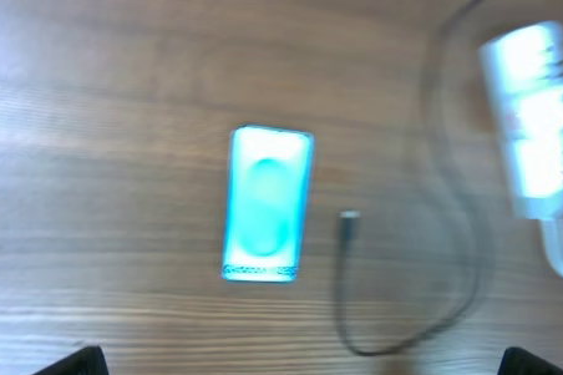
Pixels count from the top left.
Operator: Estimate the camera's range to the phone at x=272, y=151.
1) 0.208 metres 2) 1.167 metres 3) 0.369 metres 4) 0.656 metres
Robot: 3
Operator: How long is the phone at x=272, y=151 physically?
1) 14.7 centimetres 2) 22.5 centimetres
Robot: 1
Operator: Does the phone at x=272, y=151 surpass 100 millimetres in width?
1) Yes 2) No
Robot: 2
